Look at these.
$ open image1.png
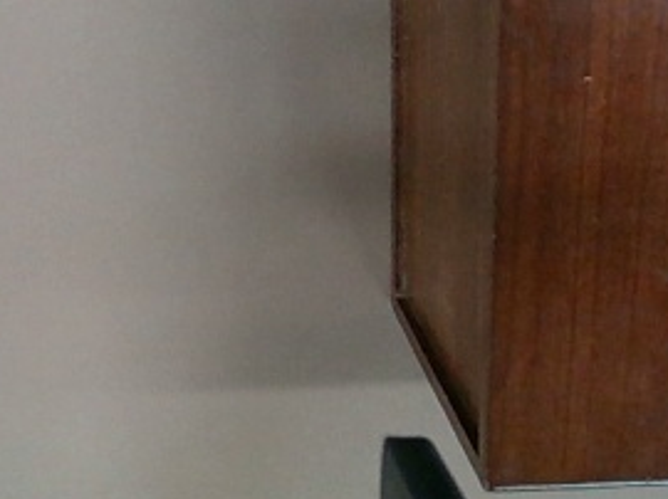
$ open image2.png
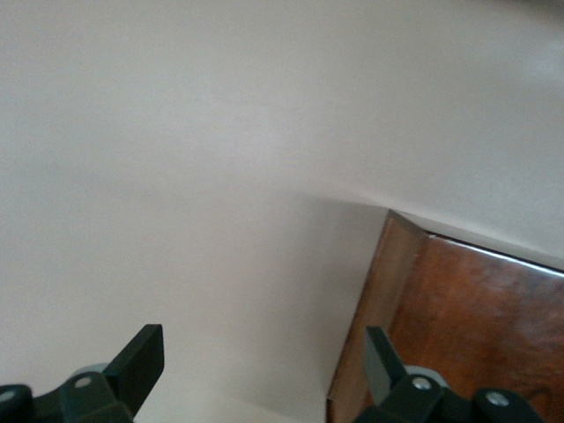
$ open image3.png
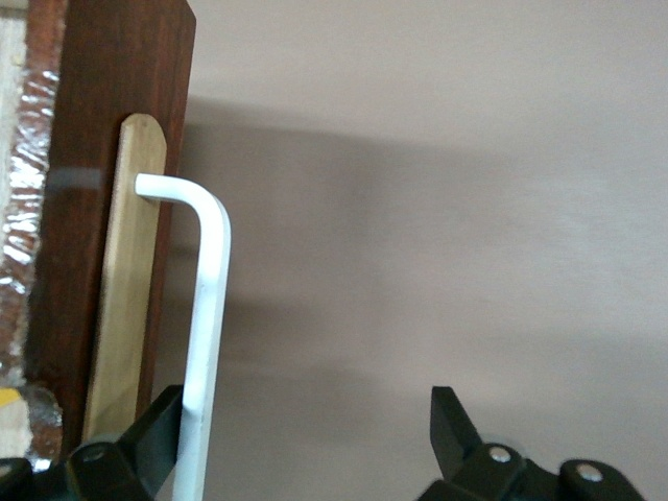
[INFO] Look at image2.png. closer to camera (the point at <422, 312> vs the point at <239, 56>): the point at <422, 312>
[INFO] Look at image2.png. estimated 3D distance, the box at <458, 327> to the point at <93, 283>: 59.9cm
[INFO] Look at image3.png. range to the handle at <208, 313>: 13.3cm
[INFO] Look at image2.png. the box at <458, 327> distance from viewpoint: 33.6cm
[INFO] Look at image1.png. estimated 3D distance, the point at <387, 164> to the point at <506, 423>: 22.1cm
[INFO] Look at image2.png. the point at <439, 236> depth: 33.0cm
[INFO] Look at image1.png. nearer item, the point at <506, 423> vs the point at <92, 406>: the point at <506, 423>
